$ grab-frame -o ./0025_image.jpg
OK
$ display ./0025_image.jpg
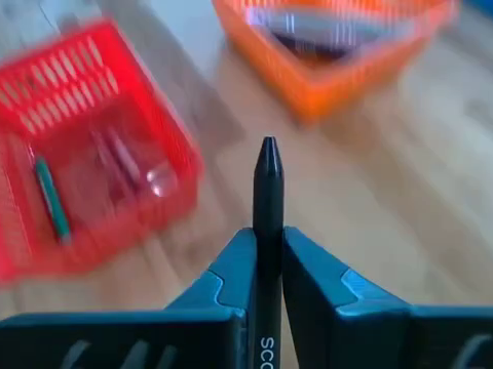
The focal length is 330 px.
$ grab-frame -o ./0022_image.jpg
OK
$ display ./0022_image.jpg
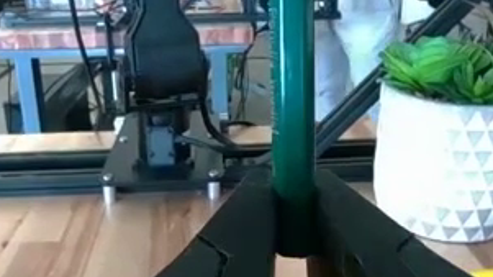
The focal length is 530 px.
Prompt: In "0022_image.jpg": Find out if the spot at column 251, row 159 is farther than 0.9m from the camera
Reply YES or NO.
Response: NO

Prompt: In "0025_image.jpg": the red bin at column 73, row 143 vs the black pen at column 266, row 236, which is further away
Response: the red bin

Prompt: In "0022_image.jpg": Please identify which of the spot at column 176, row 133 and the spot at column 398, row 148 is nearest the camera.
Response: the spot at column 398, row 148

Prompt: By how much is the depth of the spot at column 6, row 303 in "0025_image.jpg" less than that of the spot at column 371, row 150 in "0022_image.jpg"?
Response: 0.418m

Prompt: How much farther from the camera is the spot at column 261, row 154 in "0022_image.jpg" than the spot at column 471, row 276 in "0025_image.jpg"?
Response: 0.399m

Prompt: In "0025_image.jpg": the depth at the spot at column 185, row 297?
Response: approximately 0.063m

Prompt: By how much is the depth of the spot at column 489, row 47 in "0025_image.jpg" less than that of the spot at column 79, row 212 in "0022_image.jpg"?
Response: 0.266m

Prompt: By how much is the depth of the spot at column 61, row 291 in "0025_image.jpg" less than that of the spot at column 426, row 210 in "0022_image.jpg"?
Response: 0.260m

